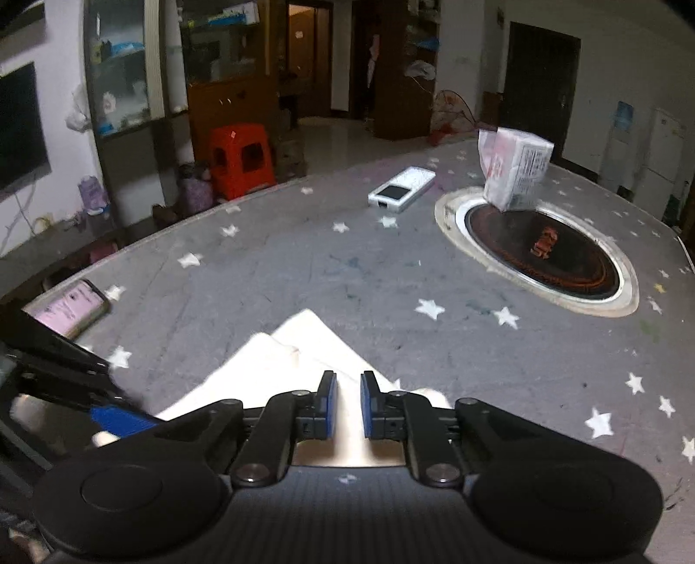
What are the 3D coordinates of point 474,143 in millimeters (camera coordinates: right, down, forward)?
(360, -440, 781)

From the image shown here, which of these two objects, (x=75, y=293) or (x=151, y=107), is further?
(x=151, y=107)

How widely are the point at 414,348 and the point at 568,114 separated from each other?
4761 millimetres

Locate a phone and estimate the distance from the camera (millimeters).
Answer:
(70, 307), 220 millimeters

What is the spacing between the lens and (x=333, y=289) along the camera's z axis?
0.266 meters

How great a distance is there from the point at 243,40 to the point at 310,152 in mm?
1391

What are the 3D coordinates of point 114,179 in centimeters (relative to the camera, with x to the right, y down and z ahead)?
(-124.8, -64.6, 130.8)

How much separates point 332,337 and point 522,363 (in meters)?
0.140

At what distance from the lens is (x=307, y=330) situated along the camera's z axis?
0.674 feet

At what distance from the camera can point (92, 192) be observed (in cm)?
117.2

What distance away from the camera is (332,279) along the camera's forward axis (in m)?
0.277

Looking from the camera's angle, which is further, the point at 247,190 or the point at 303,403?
the point at 247,190

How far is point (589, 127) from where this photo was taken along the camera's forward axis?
9.508ft

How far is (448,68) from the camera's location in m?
3.095

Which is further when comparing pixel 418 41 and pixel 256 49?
pixel 418 41

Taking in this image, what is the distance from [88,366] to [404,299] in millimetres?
228

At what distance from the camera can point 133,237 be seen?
4.779 ft

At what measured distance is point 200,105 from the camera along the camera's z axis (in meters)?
1.559
